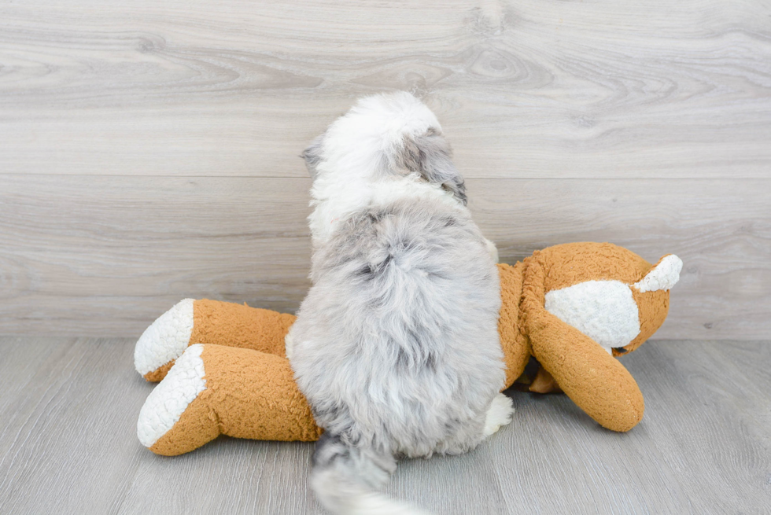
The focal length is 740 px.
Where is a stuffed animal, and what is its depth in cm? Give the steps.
Location: (532, 321)
Endpoints: (146, 400), (665, 310)
Size in the image = sqrt((665 - 146)**2 + (400 - 310)**2) = 527 px
Actual size ~ 54.0 cm
Depth = focal length * actual size / size in the image = 740 * 54.0 / 527 = 75.8 cm
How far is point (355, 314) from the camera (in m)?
0.650
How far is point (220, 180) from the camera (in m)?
0.854
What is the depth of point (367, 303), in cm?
65.0
